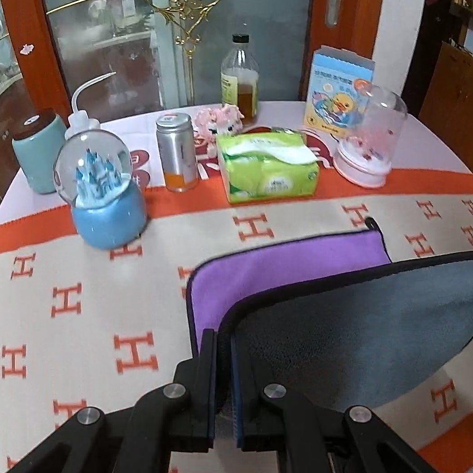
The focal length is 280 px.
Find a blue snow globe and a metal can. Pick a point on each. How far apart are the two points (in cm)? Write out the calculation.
Blue snow globe: pixel (103, 198), depth ≈ 30.3 cm
Metal can: pixel (177, 153), depth ≈ 36.0 cm
Gap across the image ≈ 11.1 cm
Depth gap = 36.0 − 30.3 = 5.7 cm
Distance = √(gap across the image² + depth gap²) = √(11.1² + 5.7²) = 12.5 cm
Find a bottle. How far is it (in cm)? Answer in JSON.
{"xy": [240, 77], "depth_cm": 42.6}
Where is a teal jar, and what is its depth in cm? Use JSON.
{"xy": [38, 153], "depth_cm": 35.8}
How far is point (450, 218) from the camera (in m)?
0.387
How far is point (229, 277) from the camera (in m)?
0.323
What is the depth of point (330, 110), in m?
0.474
